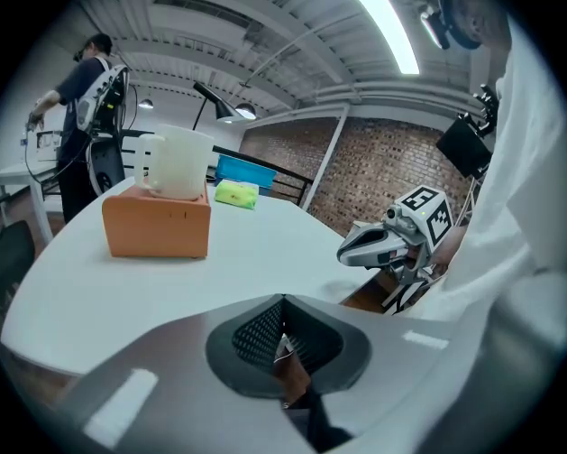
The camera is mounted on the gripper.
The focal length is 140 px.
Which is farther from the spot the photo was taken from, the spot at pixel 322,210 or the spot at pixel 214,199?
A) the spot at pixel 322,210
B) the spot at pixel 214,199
A
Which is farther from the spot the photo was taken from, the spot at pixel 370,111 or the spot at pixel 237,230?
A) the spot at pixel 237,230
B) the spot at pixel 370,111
B
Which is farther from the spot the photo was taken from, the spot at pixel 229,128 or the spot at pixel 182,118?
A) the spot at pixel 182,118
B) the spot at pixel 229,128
B
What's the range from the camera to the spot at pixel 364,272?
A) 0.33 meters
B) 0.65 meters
A
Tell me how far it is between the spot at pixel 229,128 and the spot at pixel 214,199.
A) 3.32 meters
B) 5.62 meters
B
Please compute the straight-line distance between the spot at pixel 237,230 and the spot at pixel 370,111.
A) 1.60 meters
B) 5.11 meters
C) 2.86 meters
C
